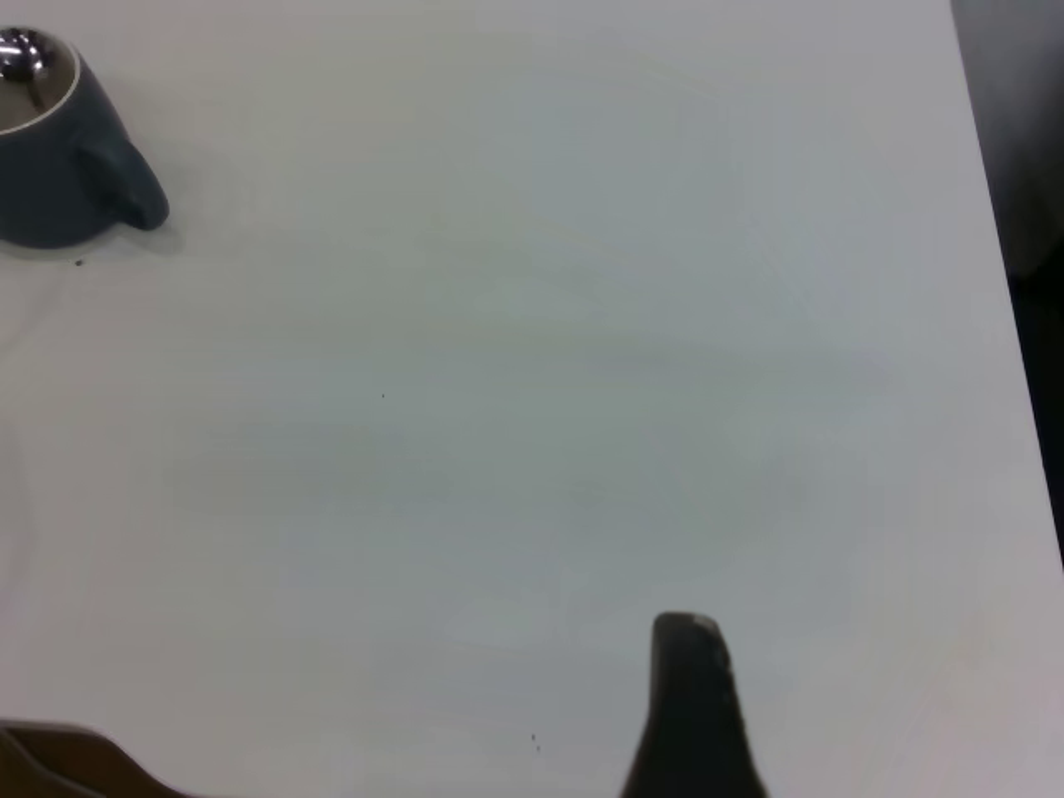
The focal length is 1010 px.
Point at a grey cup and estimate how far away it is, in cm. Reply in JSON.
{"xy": [60, 158], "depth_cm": 50.3}
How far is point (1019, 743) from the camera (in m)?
0.449
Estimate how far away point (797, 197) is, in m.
0.587
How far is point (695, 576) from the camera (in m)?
0.479
